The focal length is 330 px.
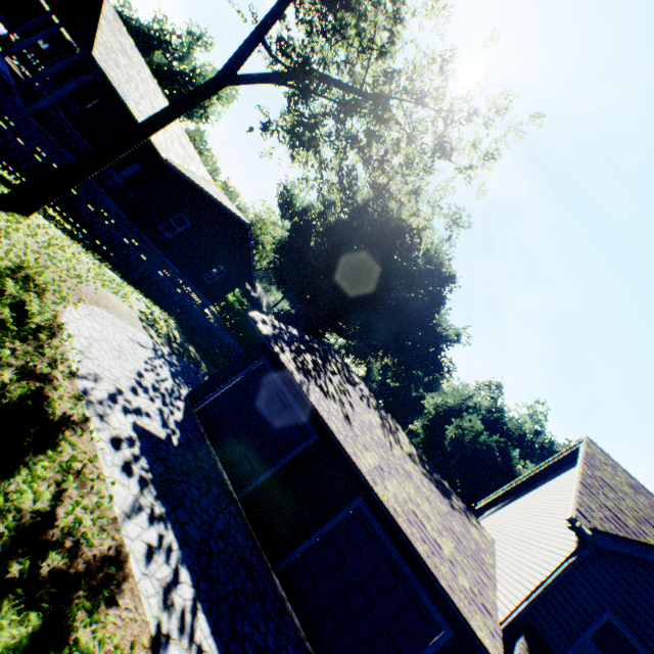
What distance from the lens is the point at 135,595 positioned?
469cm

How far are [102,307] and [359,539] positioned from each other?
10150 mm

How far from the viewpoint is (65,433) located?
543 centimetres

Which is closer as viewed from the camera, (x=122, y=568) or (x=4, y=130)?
(x=122, y=568)

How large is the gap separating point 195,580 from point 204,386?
21.2 feet

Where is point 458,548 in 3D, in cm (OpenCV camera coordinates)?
(366, 617, 912)

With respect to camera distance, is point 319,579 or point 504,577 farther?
point 504,577

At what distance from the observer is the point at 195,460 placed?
29.4 feet

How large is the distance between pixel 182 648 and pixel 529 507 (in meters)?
12.9

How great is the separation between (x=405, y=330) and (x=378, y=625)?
34586 mm

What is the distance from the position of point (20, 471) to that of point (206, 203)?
18.5m

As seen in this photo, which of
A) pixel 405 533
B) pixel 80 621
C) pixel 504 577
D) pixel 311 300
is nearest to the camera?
pixel 80 621

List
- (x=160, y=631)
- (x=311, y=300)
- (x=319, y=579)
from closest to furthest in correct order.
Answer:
(x=160, y=631) → (x=319, y=579) → (x=311, y=300)

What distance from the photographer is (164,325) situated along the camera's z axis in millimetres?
14305

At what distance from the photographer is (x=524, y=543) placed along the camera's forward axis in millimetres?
10172

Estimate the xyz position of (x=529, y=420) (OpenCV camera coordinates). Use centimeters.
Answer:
(2919, 1346, 4706)

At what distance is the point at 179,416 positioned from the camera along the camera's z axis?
9.88 metres

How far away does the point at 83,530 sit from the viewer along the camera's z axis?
4.62 meters

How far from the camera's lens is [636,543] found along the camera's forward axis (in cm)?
734

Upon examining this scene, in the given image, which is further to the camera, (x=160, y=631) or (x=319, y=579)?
(x=319, y=579)

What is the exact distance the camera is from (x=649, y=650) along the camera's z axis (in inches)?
272

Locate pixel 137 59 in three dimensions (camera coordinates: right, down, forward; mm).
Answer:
(-9728, -13713, 16781)

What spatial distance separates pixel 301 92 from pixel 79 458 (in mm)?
11897
